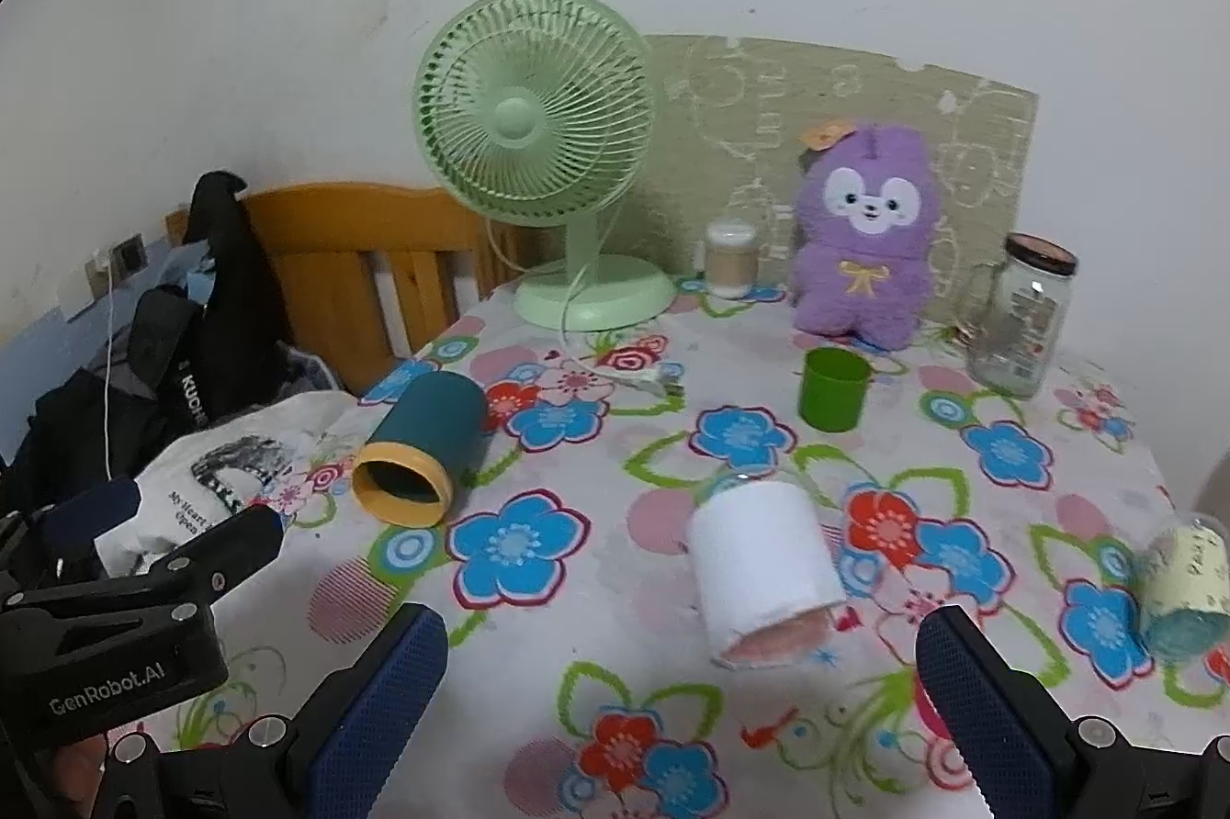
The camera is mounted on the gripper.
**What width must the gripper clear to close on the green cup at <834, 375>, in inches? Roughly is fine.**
2 inches.

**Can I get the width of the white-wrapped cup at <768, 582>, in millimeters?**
61 millimeters.

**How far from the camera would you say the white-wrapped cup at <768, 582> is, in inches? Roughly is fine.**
9 inches.

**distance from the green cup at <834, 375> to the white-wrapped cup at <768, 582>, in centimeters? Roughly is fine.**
23 centimeters.

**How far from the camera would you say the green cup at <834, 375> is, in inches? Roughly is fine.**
16 inches.

